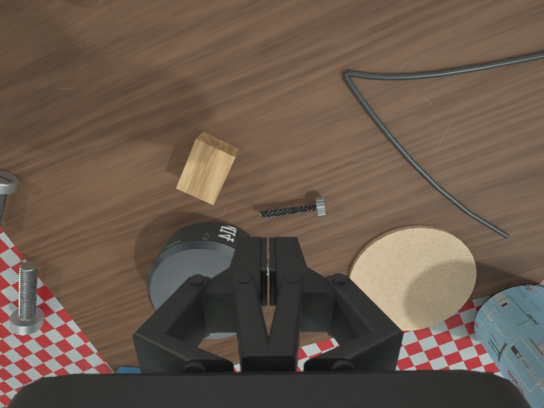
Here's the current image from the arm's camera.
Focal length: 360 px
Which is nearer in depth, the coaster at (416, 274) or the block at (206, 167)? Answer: the block
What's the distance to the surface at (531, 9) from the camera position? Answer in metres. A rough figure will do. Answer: 0.20 m
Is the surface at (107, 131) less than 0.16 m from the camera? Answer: no
